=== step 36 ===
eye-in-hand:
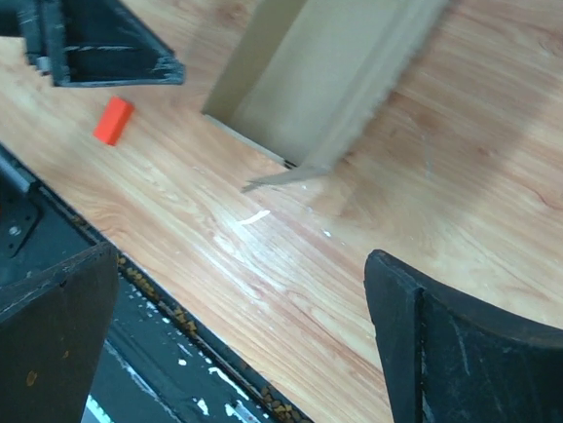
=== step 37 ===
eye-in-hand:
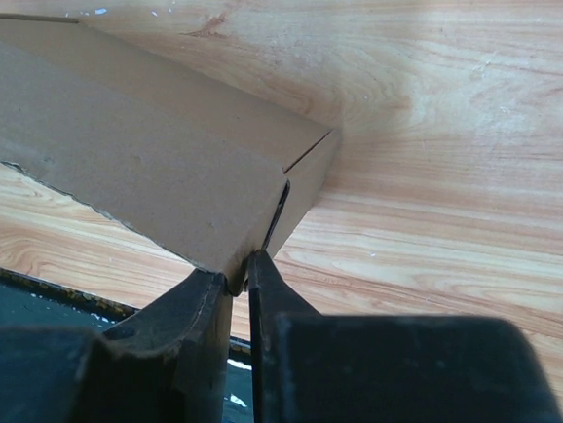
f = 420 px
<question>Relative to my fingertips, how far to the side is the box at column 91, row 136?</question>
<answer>Left: 5.1 centimeters.</answer>
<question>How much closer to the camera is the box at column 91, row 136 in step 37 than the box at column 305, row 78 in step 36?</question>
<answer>24.8 centimeters.</answer>
